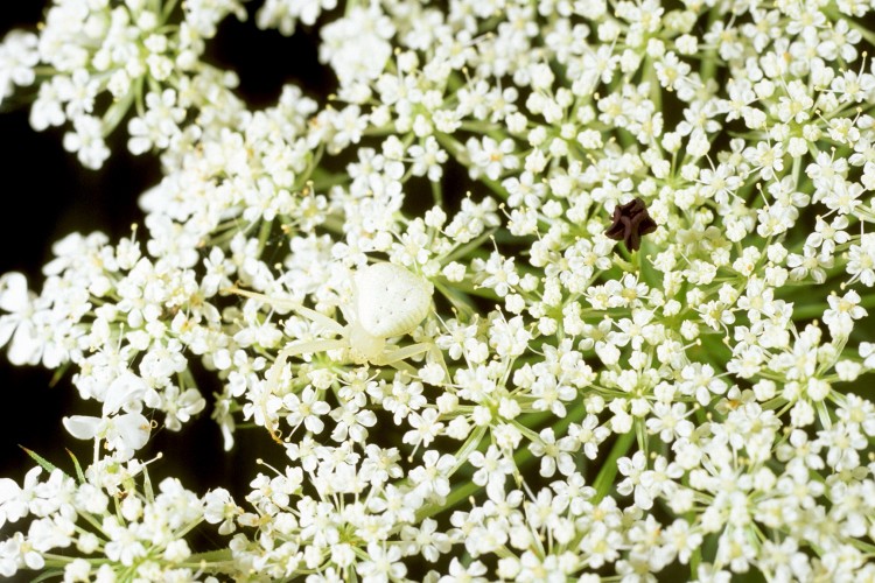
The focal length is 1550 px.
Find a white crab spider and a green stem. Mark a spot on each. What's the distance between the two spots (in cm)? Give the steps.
White crab spider: pixel (364, 323), depth ≈ 12.2 cm
Green stem: pixel (611, 465), depth ≈ 12.0 cm
Gap in the image plane ≈ 2.2 cm
Depth gap = 12.2 - 12.0 = 0.2 cm
Total distance = sqrt(gap in the image plane^2 + depth gap^2) = sqrt(2.2^2 + 0.2^2) = 2.2 cm
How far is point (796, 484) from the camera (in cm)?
11.0
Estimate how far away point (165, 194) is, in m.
0.137
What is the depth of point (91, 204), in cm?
14.0
